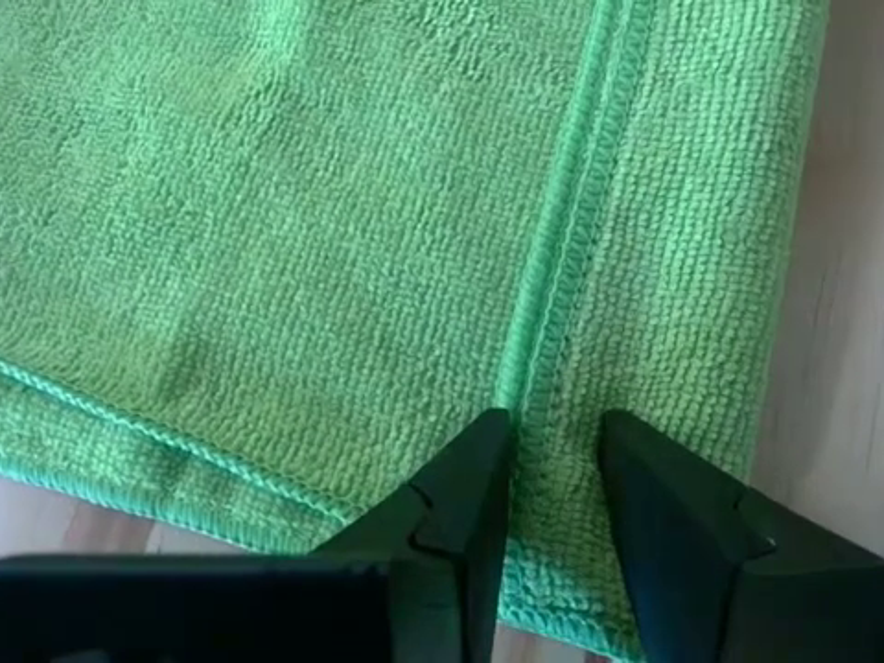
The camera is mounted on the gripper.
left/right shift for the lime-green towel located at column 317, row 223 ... 5.1 centimetres to the left
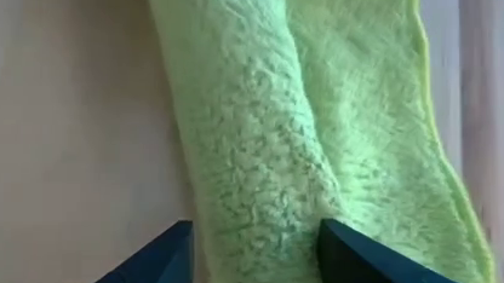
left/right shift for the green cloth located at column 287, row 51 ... 1.1 centimetres to the right
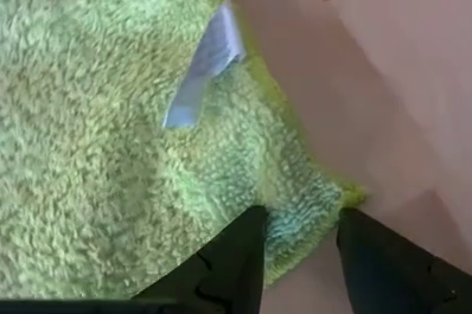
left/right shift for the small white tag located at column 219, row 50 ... 2.7 centimetres to the left
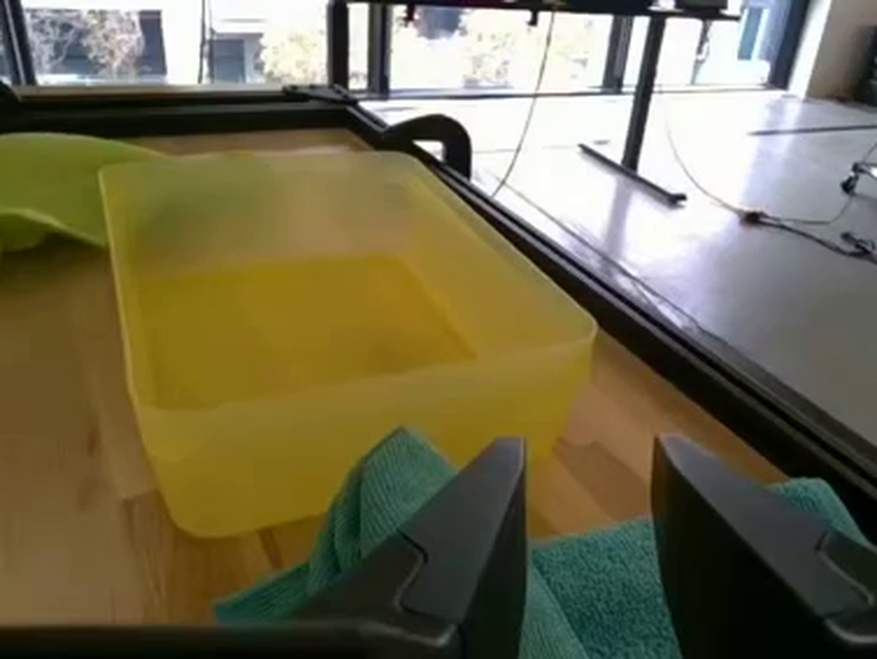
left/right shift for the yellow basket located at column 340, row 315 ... 11.5 centimetres to the left
